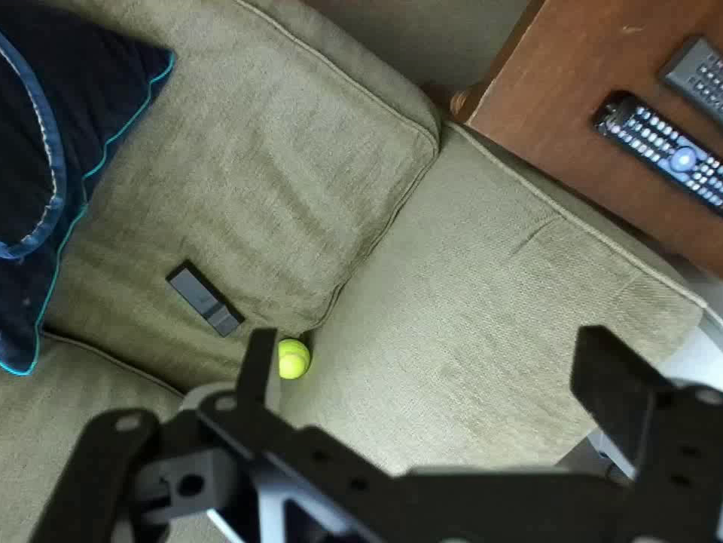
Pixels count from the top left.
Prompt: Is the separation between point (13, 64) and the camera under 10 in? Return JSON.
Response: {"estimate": false}

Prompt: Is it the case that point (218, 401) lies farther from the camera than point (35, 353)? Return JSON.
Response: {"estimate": false}

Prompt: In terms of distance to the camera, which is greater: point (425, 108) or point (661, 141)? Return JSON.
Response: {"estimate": "point (425, 108)"}

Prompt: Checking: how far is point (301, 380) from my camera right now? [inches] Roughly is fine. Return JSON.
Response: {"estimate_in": 34}

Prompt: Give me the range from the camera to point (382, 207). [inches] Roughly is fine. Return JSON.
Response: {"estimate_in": 32}

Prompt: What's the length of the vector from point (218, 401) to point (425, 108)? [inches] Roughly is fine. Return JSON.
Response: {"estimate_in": 29}

